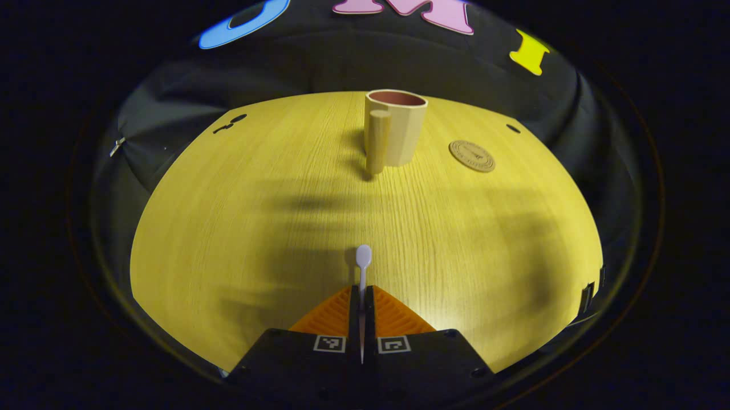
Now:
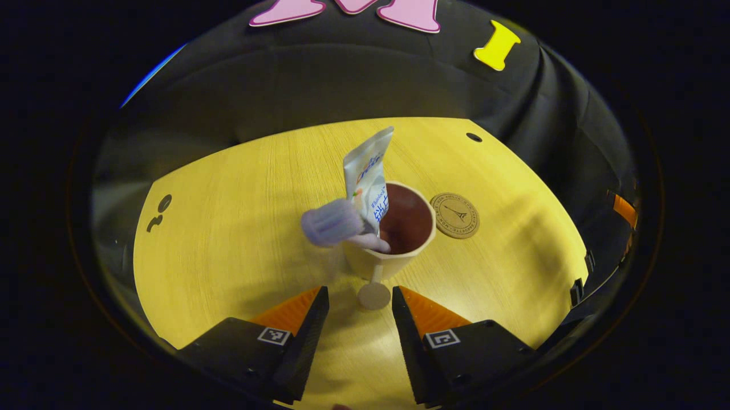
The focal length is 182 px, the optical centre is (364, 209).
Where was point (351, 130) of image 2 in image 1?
hidden
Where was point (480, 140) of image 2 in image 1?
[518, 132]
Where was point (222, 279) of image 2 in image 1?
[266, 154]
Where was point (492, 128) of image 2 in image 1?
[538, 132]
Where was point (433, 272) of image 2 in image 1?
[439, 180]
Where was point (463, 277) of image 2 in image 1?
[468, 195]
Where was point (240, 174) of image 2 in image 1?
[311, 108]
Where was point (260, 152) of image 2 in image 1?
[330, 99]
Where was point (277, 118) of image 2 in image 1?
[349, 80]
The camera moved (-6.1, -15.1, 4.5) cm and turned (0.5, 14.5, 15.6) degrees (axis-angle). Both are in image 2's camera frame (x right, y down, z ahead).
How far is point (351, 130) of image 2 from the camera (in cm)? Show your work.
In image 1: hidden, so can't triangulate
Depth by eye ≈ 38.4 cm
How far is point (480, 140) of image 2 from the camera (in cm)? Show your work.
In image 1: (518, 132)
Lens distortion: too large to triangulate
Depth by eye ≈ 44.1 cm
